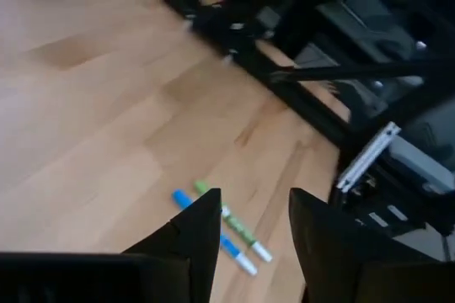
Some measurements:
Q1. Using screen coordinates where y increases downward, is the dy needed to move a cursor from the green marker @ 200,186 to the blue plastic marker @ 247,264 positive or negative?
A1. positive

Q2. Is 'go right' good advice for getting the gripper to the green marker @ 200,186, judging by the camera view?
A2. no

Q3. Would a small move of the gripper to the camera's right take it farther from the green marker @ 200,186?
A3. yes

